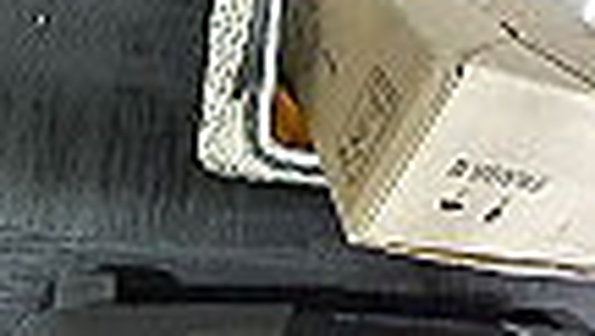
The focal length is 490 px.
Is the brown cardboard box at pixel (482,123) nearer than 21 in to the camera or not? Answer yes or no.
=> Yes
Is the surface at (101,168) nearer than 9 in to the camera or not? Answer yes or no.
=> No
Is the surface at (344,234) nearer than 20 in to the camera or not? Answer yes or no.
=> No
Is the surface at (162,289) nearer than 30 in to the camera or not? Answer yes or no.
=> Yes
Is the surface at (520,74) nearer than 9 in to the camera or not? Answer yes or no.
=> No
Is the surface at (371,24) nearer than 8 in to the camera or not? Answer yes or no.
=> No
